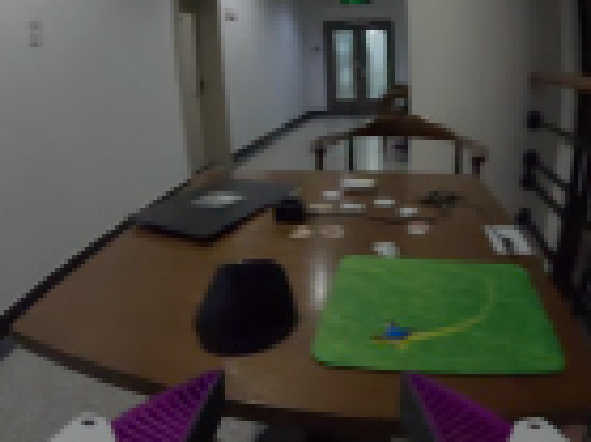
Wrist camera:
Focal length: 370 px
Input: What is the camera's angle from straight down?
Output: About 68°.
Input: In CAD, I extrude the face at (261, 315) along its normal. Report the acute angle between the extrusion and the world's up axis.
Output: About 46°.
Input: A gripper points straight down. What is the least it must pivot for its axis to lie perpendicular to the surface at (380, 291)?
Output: About 1°.
